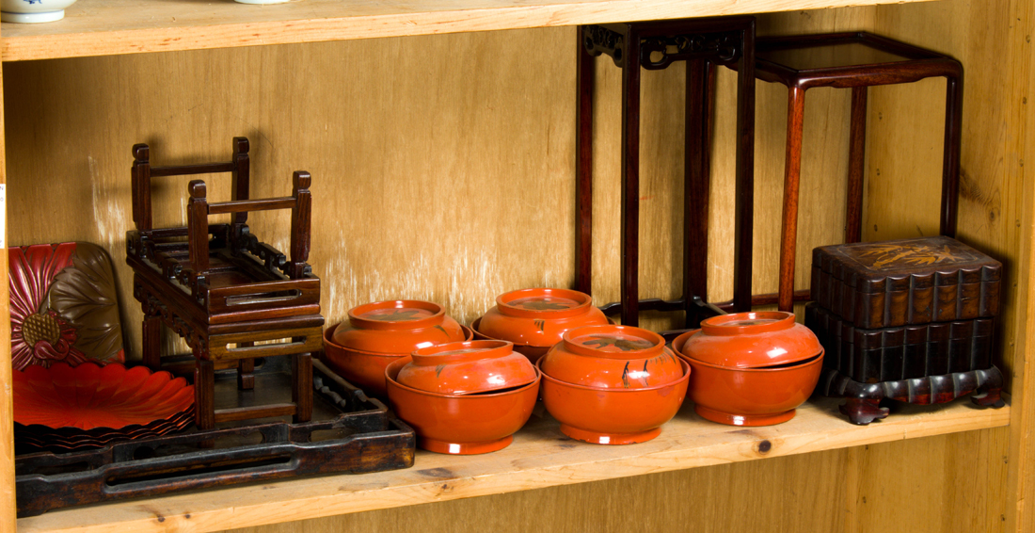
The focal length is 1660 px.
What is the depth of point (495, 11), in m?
1.16
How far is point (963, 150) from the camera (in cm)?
141.1
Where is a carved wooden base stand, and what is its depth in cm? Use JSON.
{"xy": [911, 391], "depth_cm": 135.0}
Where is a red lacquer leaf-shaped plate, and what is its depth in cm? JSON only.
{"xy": [96, 395], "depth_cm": 131.0}
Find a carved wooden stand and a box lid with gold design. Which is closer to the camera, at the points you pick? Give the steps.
Carved wooden stand: pixel (700, 83), depth: about 150.5 cm
Box lid with gold design: pixel (904, 282), depth: about 133.0 cm
Depths: 133.0 < 150.5
Answer: box lid with gold design
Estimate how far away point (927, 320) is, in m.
1.35
